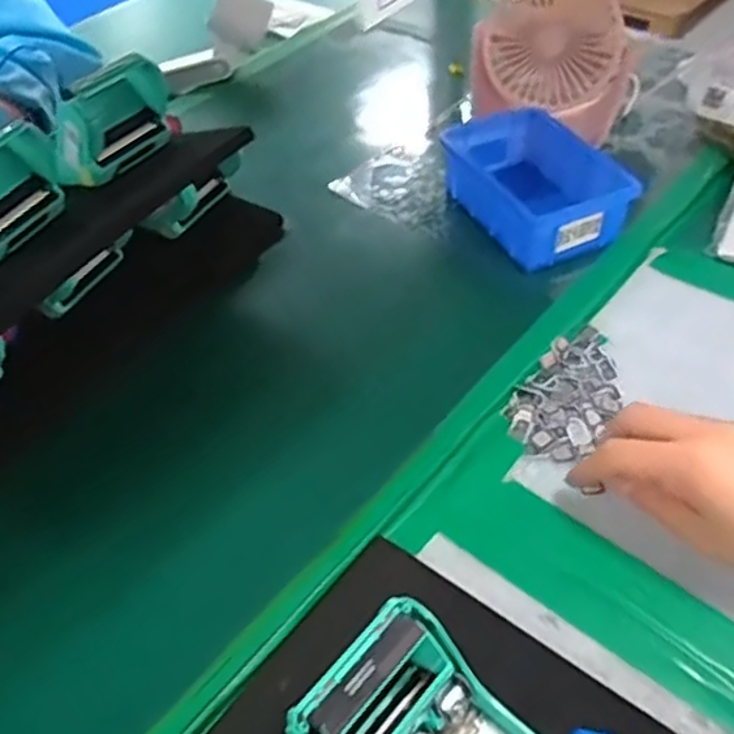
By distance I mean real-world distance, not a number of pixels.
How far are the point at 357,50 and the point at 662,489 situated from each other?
0.684 m

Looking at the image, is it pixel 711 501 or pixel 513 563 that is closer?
pixel 711 501

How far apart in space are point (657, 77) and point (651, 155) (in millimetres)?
142

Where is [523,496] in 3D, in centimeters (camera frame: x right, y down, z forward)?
(9.4, 7.8, 46.7)

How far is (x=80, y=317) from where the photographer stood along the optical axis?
1.941 ft

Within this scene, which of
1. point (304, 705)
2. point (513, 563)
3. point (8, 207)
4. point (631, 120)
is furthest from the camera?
point (631, 120)

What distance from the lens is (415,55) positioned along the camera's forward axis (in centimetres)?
92.7

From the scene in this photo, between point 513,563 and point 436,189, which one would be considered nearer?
point 513,563

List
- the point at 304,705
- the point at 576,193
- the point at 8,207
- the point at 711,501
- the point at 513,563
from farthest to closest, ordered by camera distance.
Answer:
the point at 576,193 → the point at 8,207 → the point at 513,563 → the point at 711,501 → the point at 304,705

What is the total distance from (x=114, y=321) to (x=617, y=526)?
40.0 centimetres

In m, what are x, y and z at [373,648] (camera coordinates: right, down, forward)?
(0.003, 0.120, 0.327)

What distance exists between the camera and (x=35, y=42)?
0.755 meters

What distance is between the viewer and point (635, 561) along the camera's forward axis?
435 millimetres

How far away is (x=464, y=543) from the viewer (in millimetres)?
445

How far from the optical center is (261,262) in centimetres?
61.9

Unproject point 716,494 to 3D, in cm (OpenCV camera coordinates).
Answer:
(17.4, 6.4, 38.9)

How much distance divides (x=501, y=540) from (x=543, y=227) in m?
0.253

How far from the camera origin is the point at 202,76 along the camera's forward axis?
82.1 cm

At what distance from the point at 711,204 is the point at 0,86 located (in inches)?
25.02

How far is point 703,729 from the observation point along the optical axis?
0.373m

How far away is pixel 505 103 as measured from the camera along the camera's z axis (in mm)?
684

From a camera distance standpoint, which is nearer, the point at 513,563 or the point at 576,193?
the point at 513,563

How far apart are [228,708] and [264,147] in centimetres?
65.5
